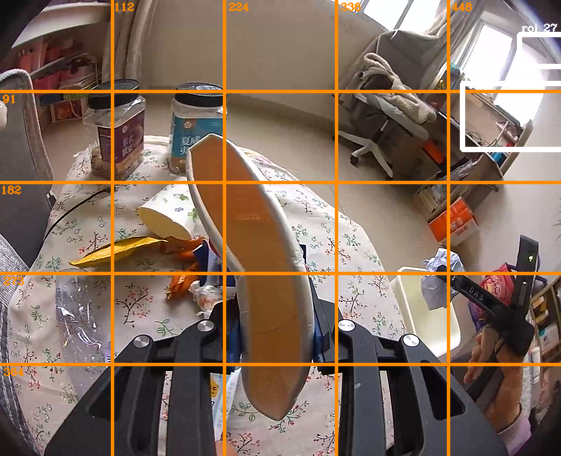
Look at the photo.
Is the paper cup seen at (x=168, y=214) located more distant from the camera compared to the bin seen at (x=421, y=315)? No.
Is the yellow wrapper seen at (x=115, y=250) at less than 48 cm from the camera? Yes.
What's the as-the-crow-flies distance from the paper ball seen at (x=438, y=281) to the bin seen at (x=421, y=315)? 37.4 cm.
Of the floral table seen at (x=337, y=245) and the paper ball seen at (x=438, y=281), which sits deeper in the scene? The floral table.
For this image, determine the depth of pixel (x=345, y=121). 164.8 cm.
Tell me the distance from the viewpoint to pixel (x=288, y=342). 7.7 cm.
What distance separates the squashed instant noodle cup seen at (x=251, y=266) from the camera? 8.5 cm.
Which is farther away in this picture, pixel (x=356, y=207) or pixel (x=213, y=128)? Pixel (x=356, y=207).
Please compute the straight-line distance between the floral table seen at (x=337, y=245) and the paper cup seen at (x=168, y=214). 29.7 cm.
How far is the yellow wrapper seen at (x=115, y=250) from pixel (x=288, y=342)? 22.2 cm.
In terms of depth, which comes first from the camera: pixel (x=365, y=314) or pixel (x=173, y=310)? Pixel (x=173, y=310).
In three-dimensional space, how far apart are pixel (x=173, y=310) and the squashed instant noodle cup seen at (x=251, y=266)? 20.4 cm.
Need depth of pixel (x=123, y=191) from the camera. 29.9 cm.
